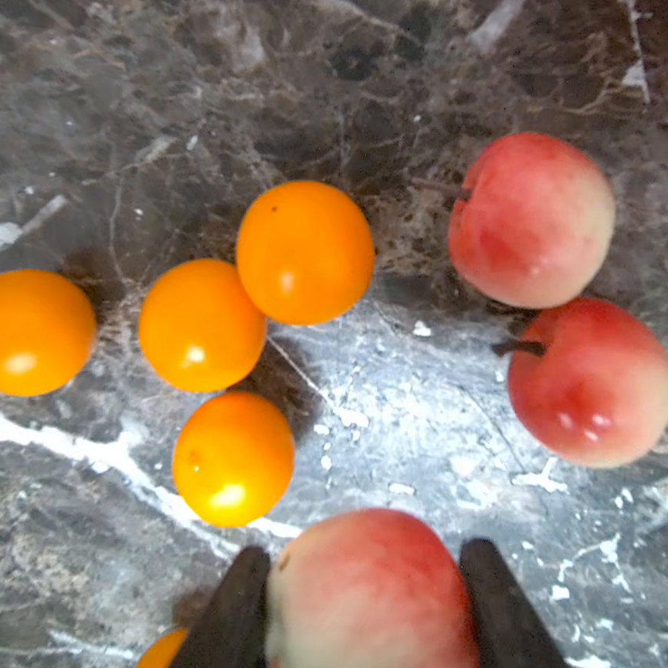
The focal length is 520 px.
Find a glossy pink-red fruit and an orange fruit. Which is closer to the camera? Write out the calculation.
Glossy pink-red fruit: at (371, 649), depth ≈ 7.2 cm
Orange fruit: at (304, 244), depth ≈ 11.7 cm
Compare the depths: 7.2 < 11.7
Closer to the camera: glossy pink-red fruit
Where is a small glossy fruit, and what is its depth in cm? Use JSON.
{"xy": [26, 324], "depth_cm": 13.8}
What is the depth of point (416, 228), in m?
0.140
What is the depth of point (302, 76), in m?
0.136
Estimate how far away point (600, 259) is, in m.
0.105
